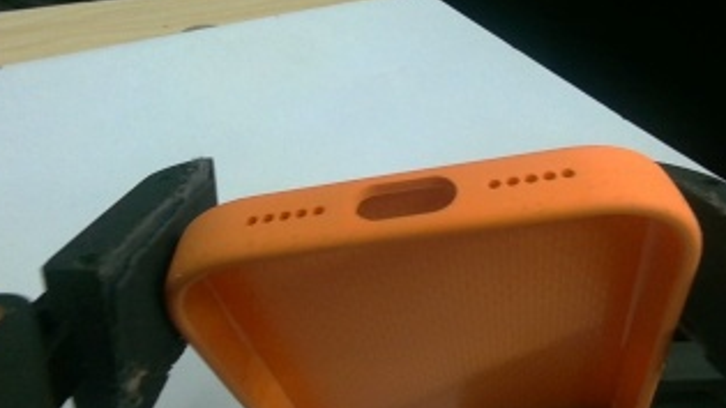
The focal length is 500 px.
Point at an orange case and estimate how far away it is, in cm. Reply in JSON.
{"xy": [452, 298], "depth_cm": 8.1}
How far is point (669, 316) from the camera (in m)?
0.076
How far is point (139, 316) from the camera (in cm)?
7.0
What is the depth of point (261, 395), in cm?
9.4
